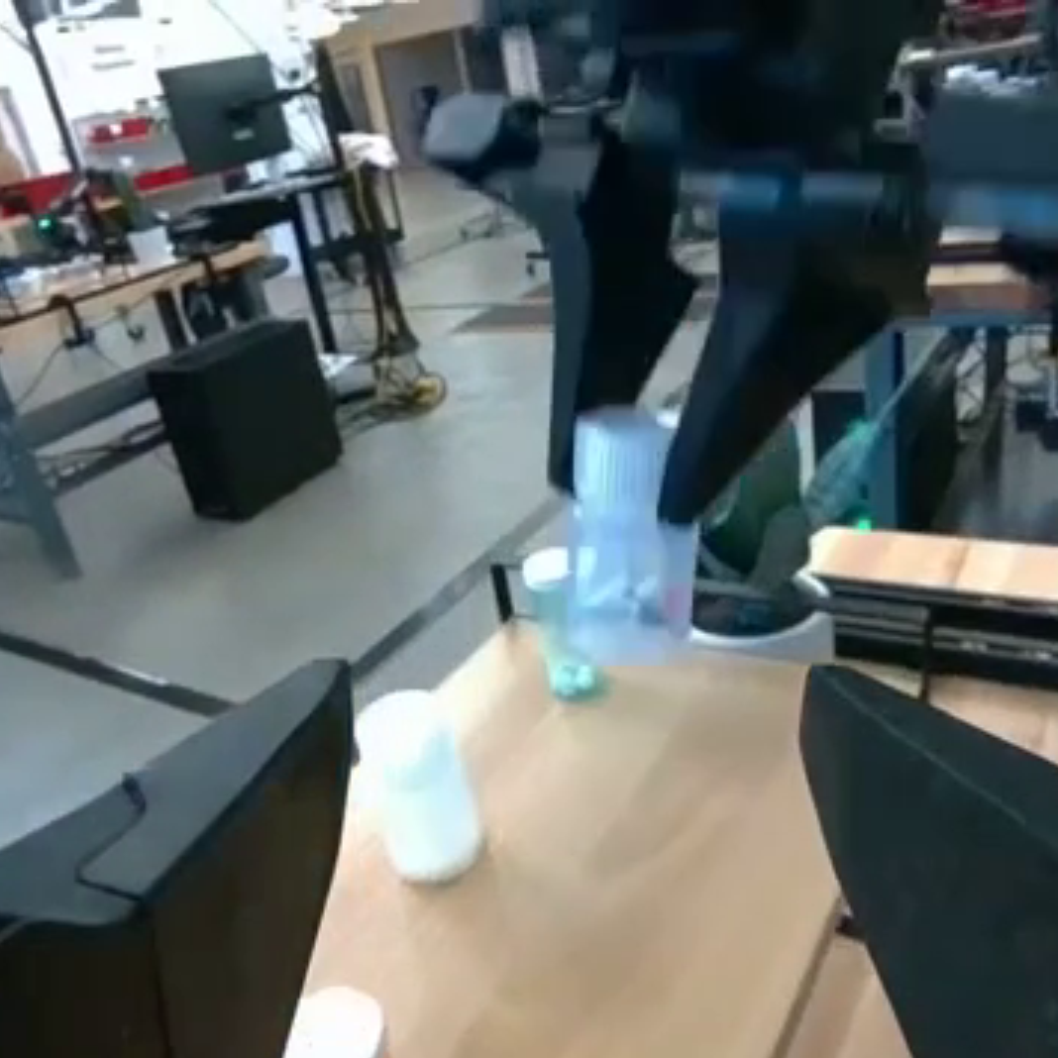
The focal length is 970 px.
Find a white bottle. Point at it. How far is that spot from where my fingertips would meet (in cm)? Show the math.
Where the fingertips would meet: at (597, 711), depth ≈ 11.0 cm
White bottle: at (414, 774), depth ≈ 31.7 cm
Forward = object depth − fingertip depth = 31.7 − 11.0 = 20.7 cm
Right of the fingertips ≈ -4.1 cm
Down from the fingertips ≈ 5.7 cm
Straight-line distance = √(forward² + right² + down²) = √(20.7² + (-4.1)² + 5.7²) = 21.9 cm
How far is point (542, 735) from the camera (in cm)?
39.5
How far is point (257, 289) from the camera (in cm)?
388.7
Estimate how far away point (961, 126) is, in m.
0.207
